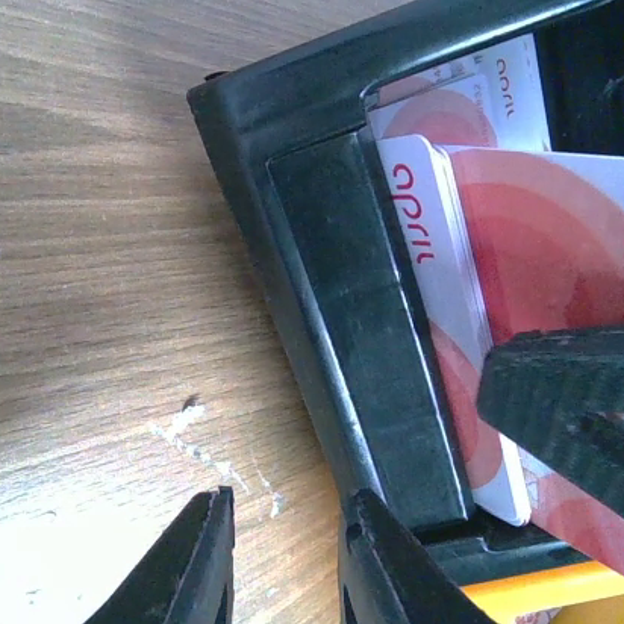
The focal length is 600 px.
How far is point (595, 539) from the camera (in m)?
0.118
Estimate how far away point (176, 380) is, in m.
0.130
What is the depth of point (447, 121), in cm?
16.3
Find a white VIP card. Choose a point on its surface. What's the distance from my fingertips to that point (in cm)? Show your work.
Where the fingertips would meet: pixel (285, 528), depth ≈ 9.5 cm
White VIP card: pixel (415, 168), depth ≈ 10.0 cm
Ahead = object depth − fingertip depth = 10.0 − 9.5 = 0.5 cm
Right of the fingertips ≈ 2.2 cm
Down from the fingertips ≈ -5.9 cm
Total distance = √(ahead² + right² + down²) = √(0.5² + 2.2² + (-5.9)²) = 6.3 cm
